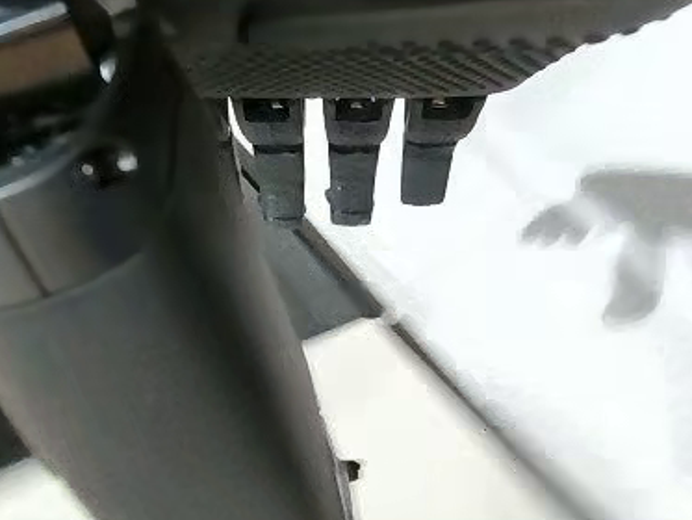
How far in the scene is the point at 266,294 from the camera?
73mm

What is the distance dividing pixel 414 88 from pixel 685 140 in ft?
2.142

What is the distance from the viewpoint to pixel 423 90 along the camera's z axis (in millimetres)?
86

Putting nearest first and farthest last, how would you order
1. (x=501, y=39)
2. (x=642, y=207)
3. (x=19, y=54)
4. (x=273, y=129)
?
(x=19, y=54) → (x=501, y=39) → (x=273, y=129) → (x=642, y=207)

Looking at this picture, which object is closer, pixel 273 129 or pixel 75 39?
pixel 75 39

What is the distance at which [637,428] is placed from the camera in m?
0.685

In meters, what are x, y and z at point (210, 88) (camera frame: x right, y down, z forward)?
(-0.019, -0.023, 0.079)

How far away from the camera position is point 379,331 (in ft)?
2.838

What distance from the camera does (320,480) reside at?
8.5 centimetres

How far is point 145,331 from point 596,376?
73.6 cm

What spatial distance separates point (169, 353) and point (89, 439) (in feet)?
0.048

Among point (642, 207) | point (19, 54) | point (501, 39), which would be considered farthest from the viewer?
point (642, 207)

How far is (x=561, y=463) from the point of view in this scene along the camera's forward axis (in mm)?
738

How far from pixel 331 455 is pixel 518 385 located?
0.716 metres

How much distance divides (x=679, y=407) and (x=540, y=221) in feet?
0.876

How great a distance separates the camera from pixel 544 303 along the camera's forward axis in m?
0.727

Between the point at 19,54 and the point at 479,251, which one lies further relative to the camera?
the point at 479,251

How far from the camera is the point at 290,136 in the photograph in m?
0.142

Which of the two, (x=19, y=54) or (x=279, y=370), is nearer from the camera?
(x=19, y=54)

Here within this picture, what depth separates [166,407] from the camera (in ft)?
0.205

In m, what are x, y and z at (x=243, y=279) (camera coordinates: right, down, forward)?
(-0.013, 0.002, 0.068)

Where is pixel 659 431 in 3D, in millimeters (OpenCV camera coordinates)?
(370, 205, 672)

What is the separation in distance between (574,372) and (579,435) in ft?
0.276
